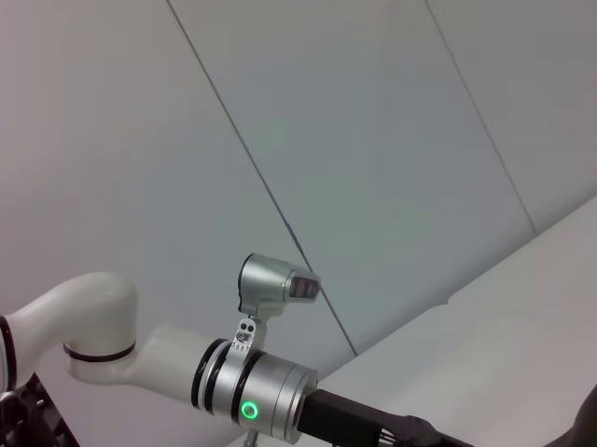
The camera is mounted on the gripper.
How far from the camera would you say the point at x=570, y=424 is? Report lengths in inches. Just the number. 18.3
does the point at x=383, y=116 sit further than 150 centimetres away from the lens No.
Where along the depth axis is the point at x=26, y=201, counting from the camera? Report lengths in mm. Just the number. 742
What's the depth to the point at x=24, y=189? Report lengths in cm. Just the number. 74.1
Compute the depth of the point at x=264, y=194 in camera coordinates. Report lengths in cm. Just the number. 84.7
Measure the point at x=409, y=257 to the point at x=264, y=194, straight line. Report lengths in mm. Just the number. 264
